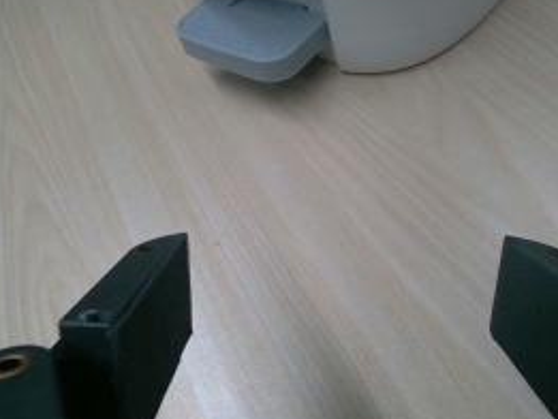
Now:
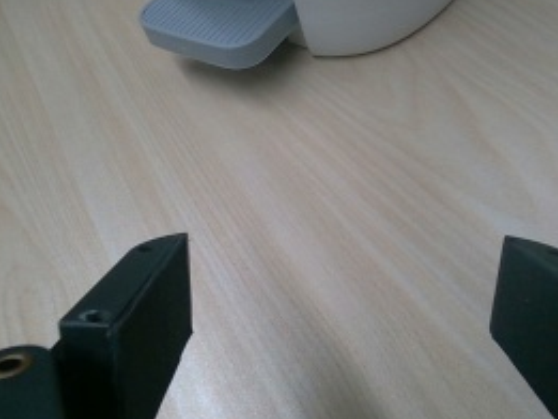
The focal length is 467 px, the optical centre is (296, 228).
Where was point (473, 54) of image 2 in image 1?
[497, 77]
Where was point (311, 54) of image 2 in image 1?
[339, 70]
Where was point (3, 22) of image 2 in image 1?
[41, 25]
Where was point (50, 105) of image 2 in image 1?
[85, 108]
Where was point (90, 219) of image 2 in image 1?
[121, 219]
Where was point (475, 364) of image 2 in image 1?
[490, 377]
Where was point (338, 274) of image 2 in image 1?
[360, 284]
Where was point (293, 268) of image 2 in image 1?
[317, 276]
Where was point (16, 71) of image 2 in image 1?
[52, 73]
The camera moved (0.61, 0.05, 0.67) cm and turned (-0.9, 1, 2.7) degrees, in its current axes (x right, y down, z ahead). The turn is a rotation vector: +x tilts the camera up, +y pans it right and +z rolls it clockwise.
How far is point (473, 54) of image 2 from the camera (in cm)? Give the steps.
Match in image 1: (497, 77)
Lens distortion: small
With the camera's turn undone = (497, 77) rotated by (0.9, -1, -2.7) degrees = (481, 61)
Disparity in x = 481 − 473 = 8 px, too small to triangulate
Depth ≈ 19.5 cm
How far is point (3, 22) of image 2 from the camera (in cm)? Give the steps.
Match in image 1: (41, 25)
Lens distortion: small
With the camera's turn undone = (41, 25) rotated by (0.9, -1, -2.7) degrees = (19, 27)
Disparity in x = 19 − 3 = 16 px
Pixels from centre = 19 − 296 = -277 px
Depth = (focal length × move right − pixels from centre × move ahead) ÷ disparity = (467 × 0.61 − (-277) × 0.67) ÷ 16 = (284.87 − (-185.59)) ÷ 16 = 470.46 ÷ 16 = 29.4 cm
